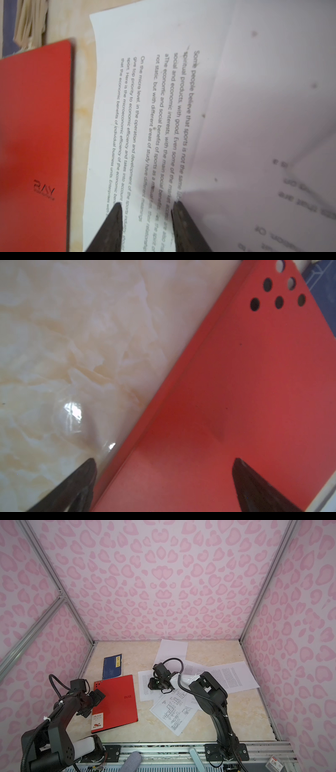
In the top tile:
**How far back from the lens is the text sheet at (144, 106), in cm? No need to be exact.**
10

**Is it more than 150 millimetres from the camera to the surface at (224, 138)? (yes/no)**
no

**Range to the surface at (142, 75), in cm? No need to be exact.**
10

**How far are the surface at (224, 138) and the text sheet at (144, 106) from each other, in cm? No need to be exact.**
5

